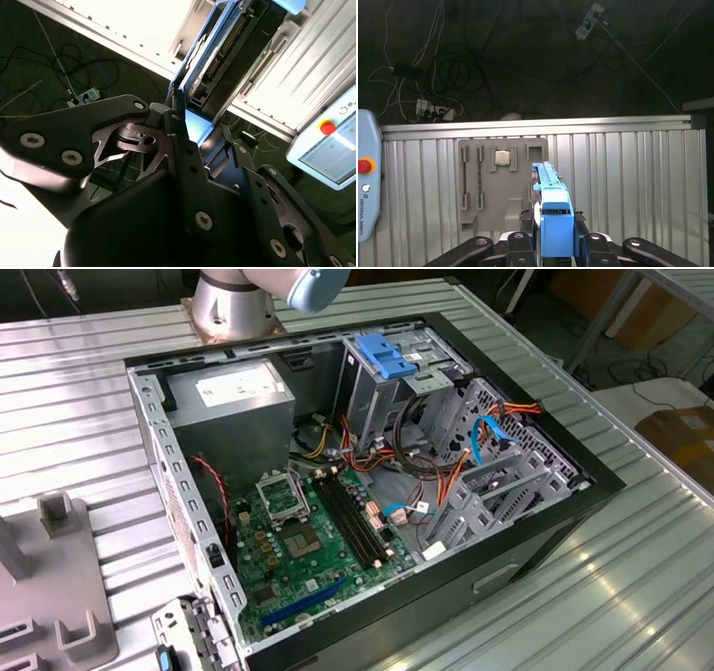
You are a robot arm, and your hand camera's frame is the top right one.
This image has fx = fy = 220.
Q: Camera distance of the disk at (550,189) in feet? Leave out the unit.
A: 0.5
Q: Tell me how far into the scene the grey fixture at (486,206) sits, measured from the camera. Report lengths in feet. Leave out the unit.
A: 1.7
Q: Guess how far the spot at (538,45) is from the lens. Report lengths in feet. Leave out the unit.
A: 4.3
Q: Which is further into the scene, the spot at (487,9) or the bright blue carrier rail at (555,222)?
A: spot at (487,9)
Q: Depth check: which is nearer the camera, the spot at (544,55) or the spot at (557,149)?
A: spot at (557,149)
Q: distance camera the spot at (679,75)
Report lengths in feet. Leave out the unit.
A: 4.5
